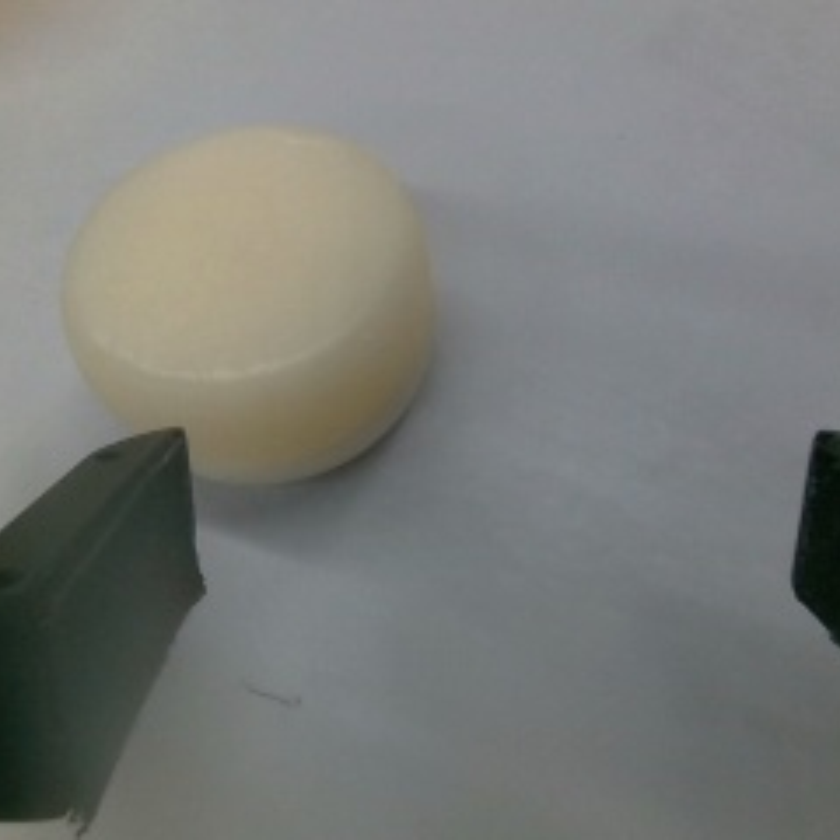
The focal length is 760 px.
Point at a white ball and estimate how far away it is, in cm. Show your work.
Pixel: (250, 306)
Edges: (64, 306), (432, 306)
Apparent span = 432 − 64 = 368 px
True span ≈ 6.4 cm
Distance from the camera = focal length × true span ÷ apparent span = 760 × 6.4 ÷ 368 = 13.2 cm
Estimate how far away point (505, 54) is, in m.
0.201
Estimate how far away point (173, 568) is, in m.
0.089
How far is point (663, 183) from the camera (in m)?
0.176
